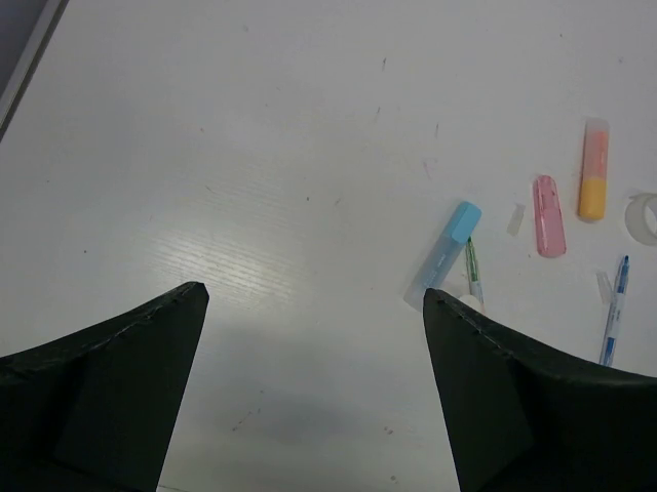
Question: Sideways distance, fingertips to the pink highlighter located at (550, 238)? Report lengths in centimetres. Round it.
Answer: 23 centimetres right

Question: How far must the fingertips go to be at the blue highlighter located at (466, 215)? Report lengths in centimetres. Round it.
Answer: 28 centimetres

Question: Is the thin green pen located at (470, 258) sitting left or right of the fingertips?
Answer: right

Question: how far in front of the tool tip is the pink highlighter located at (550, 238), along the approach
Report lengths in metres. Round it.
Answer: 0.19 metres

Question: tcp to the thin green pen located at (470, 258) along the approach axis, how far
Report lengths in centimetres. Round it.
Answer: 16 centimetres

